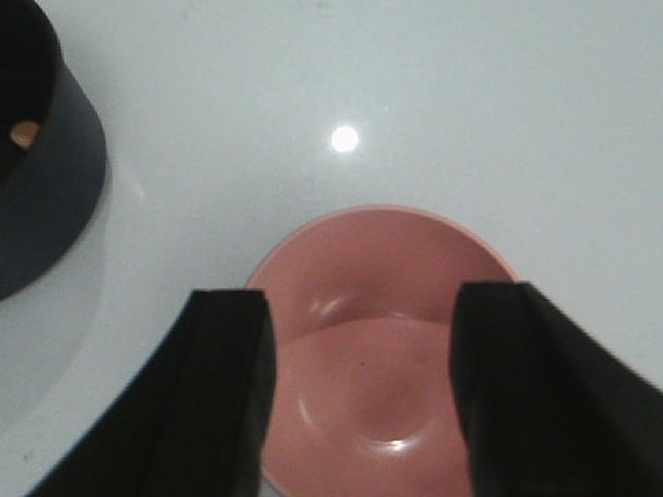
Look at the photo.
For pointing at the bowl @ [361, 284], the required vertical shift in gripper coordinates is down.
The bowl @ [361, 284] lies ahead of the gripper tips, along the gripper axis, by 0.183 metres.
